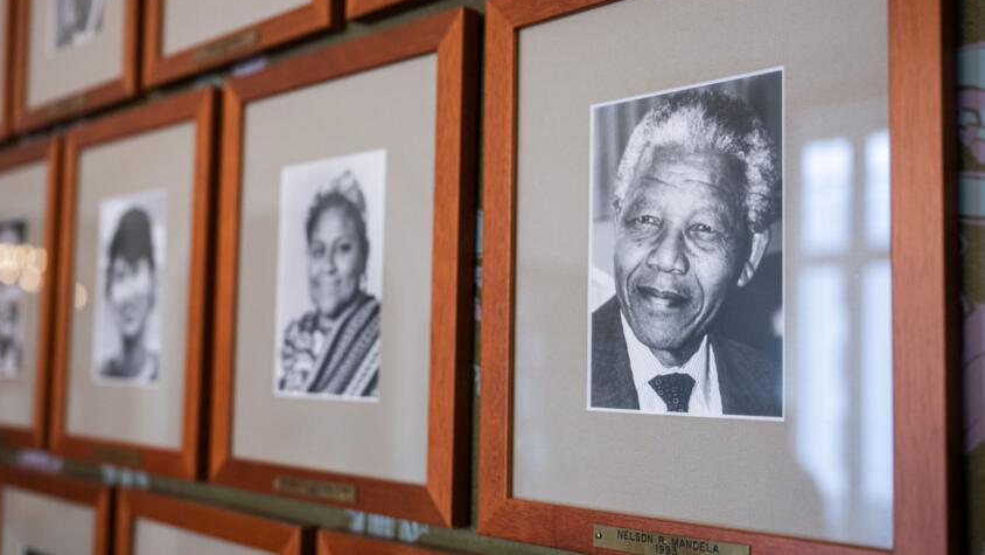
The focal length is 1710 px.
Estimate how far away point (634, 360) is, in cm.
99.3
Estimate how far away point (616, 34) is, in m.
1.022
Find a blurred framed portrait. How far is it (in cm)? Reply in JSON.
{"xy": [350, 275], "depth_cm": 118.0}
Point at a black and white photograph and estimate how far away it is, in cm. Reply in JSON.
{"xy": [689, 251], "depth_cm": 96.7}
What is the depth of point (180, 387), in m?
1.343
